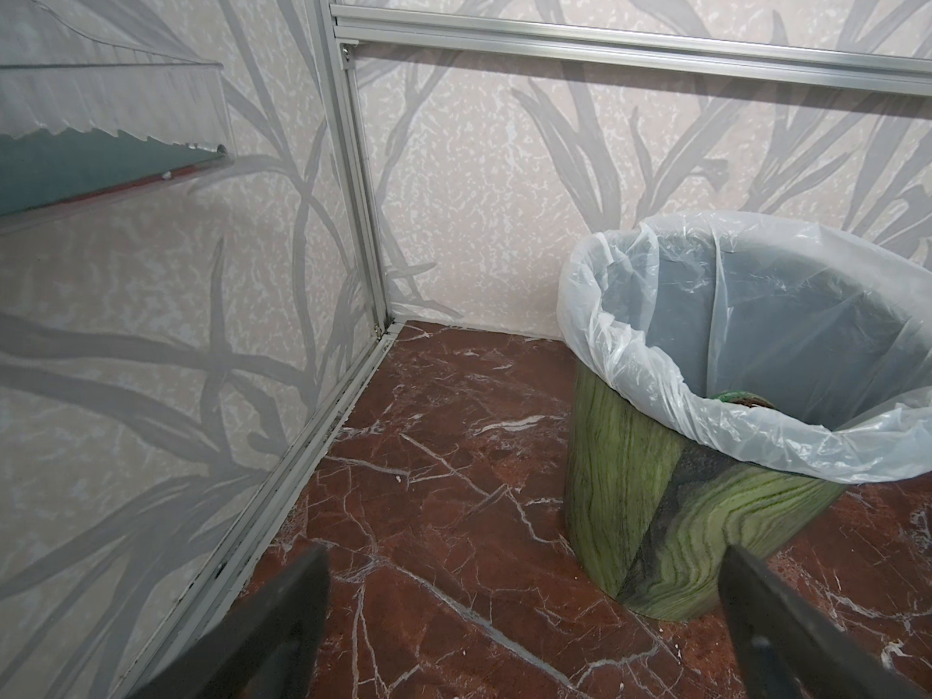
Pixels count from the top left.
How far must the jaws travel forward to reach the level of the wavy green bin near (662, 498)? 5.0 in
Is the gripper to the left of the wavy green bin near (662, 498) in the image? yep
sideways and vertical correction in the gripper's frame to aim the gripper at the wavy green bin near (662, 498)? right 3.7 in / down 4.4 in
